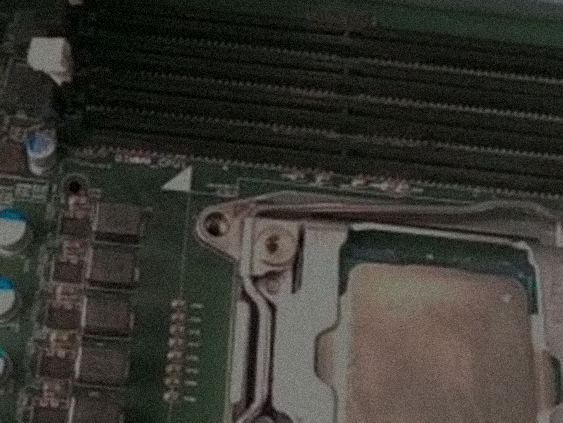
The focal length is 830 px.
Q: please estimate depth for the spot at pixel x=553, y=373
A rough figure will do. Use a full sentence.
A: The spot at pixel x=553, y=373 lies at roughly 182 mm from the camera.
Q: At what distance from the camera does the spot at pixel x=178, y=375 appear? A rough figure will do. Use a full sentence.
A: The spot at pixel x=178, y=375 lies at roughly 173 mm from the camera.
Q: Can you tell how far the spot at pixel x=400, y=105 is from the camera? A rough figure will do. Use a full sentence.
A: The spot at pixel x=400, y=105 appears at a camera distance of 200 mm.
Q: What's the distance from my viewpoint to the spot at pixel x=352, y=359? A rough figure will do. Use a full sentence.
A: Relative to the camera, the spot at pixel x=352, y=359 sits at a depth of 174 mm.
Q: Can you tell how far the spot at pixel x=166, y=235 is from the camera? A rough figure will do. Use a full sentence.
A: The spot at pixel x=166, y=235 lies at roughly 182 mm from the camera.
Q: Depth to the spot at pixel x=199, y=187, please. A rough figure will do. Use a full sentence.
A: From where the picture was taken, the spot at pixel x=199, y=187 is about 187 mm away.
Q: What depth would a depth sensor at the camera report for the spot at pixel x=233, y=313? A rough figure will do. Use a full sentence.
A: The range from the camera to the spot at pixel x=233, y=313 is 177 mm.
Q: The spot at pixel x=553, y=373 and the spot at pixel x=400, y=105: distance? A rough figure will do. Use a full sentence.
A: The direct distance between the spot at pixel x=553, y=373 and the spot at pixel x=400, y=105 works out to 66 mm.
